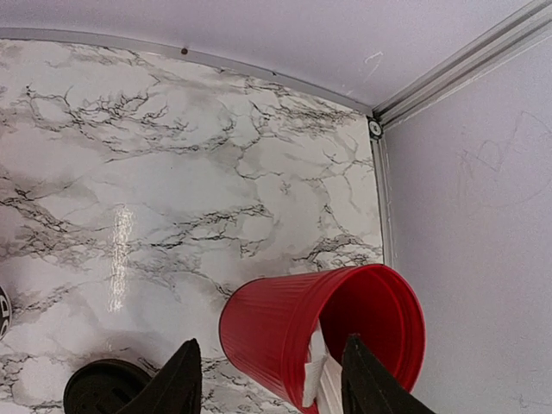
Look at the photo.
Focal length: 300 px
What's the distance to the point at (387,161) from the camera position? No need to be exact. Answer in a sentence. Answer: From the lens, the point at (387,161) is about 19 inches away.
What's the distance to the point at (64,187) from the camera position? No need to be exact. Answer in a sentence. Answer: From the lens, the point at (64,187) is about 9 inches away.
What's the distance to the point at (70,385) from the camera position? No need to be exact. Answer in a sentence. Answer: From the lens, the point at (70,385) is about 7 inches away.
